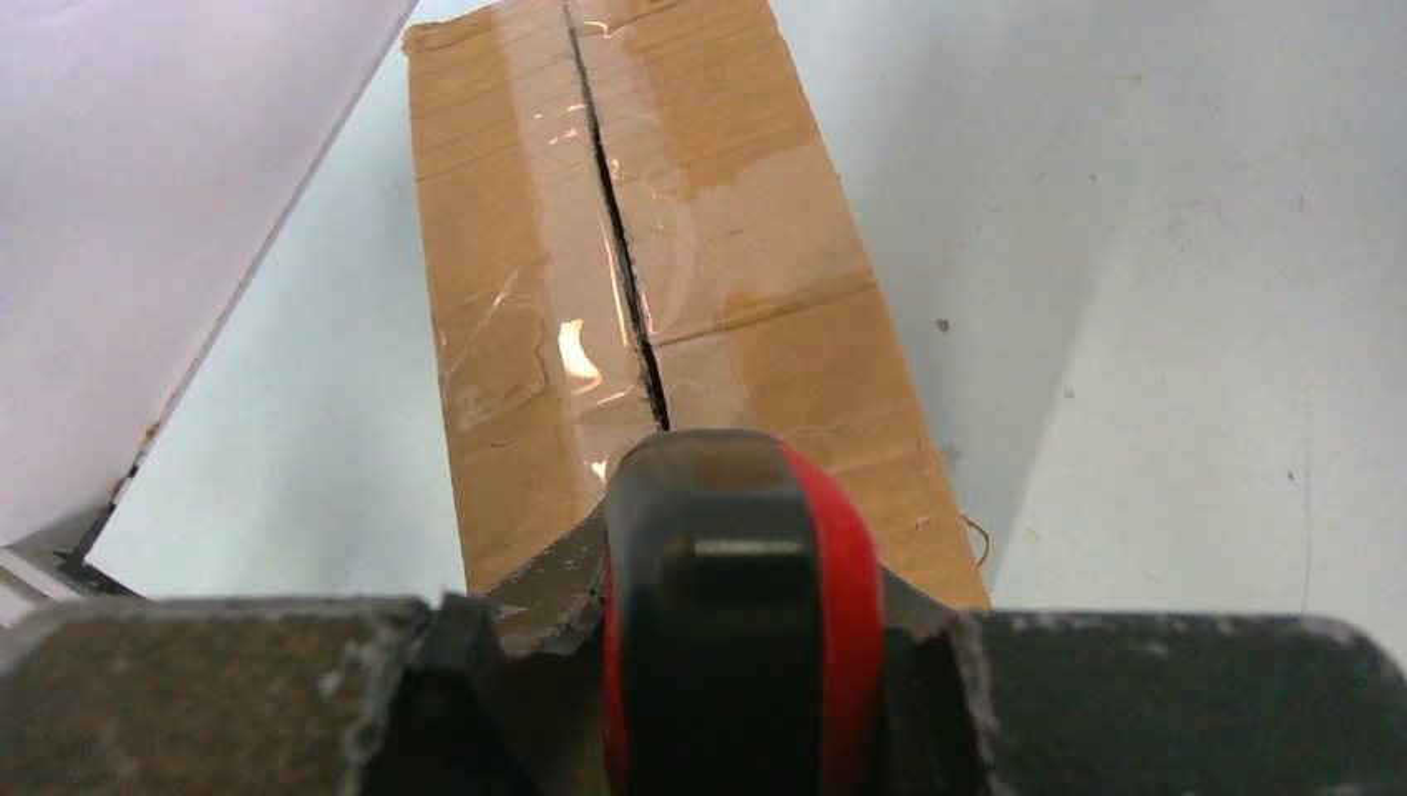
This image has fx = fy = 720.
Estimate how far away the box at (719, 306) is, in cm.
22.4
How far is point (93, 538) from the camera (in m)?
0.503
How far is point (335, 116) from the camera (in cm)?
57.9
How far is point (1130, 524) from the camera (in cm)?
35.6
